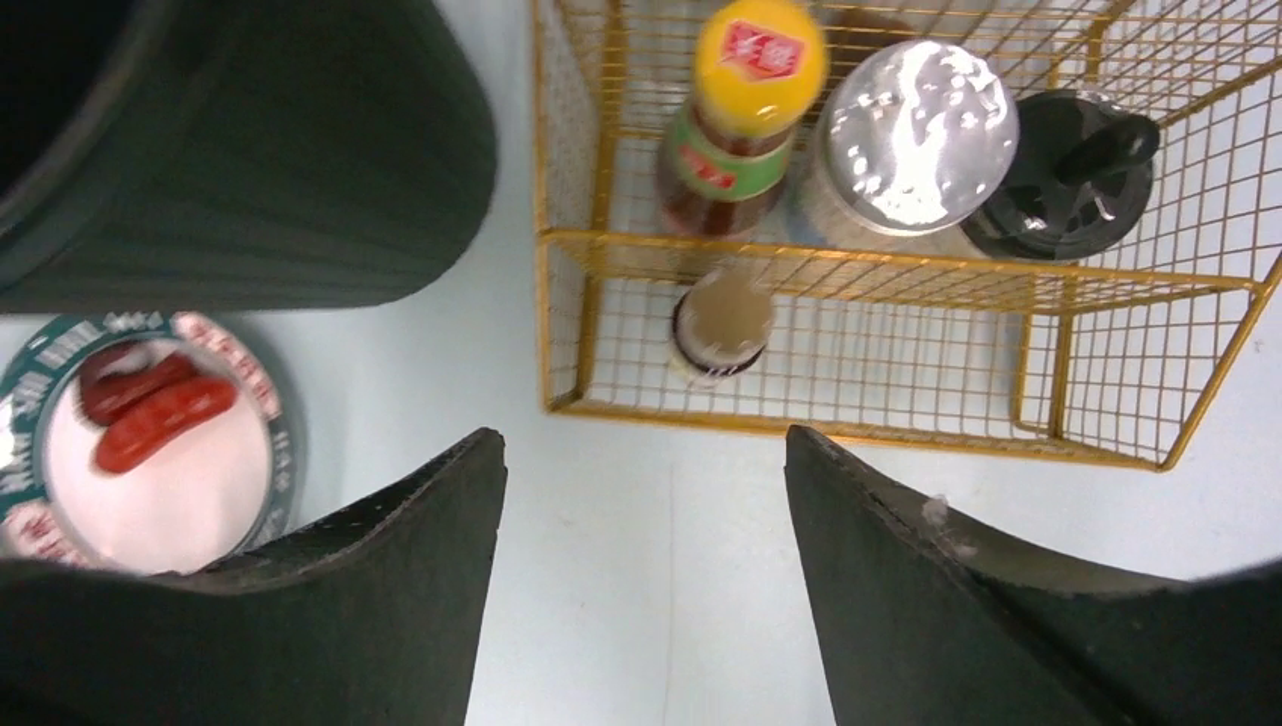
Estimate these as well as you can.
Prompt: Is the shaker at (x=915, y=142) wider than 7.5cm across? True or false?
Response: False.

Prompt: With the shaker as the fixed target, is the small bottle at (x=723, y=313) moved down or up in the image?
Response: Up.

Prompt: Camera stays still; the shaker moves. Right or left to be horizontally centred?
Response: Left.

